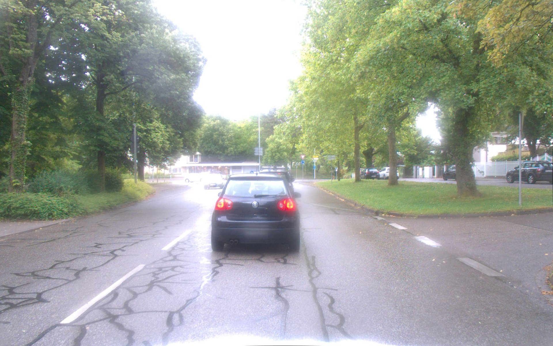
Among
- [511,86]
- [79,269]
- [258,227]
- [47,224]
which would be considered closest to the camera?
[79,269]

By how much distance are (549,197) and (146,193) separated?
24.3 metres

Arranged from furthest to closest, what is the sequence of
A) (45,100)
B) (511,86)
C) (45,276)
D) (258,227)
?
(45,100), (511,86), (258,227), (45,276)

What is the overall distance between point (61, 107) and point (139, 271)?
809 inches

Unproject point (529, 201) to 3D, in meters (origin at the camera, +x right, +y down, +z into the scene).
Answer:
(8.68, 1.06, 16.28)

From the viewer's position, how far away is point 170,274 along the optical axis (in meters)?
7.05

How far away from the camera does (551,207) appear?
49.3ft

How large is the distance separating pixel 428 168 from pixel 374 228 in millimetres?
52996

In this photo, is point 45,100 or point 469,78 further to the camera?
point 45,100

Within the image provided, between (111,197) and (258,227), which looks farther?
(111,197)

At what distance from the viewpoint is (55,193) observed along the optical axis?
1769cm

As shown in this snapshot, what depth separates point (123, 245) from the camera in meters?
9.87

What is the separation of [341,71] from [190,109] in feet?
30.3

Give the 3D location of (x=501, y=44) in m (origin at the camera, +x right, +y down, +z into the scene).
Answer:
(3.90, -2.11, 8.21)

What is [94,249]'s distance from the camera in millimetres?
9483

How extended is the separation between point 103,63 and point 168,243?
18.4 meters

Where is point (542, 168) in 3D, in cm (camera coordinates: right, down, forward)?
(1823, -11, 3243)

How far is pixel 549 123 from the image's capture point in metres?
17.9

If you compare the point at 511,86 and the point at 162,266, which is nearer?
the point at 162,266

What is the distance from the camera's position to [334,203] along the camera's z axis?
23153 mm

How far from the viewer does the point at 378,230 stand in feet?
41.2

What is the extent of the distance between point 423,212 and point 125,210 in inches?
488

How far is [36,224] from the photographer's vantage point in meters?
14.9
